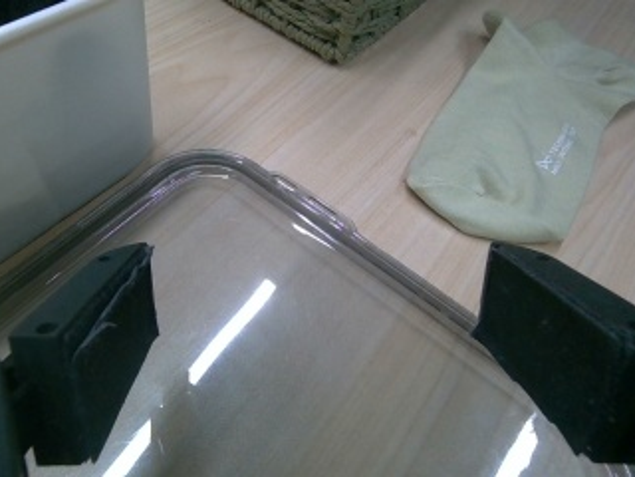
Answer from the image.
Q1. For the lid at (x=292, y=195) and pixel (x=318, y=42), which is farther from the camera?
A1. Pixel (x=318, y=42)

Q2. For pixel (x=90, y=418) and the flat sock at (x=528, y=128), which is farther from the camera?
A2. The flat sock at (x=528, y=128)

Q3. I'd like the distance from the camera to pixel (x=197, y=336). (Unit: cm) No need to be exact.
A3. ~14 centimeters

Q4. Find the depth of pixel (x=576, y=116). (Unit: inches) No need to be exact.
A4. ~10 inches

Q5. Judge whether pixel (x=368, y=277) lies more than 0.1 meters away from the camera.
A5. Yes

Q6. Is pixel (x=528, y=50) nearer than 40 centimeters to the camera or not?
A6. Yes

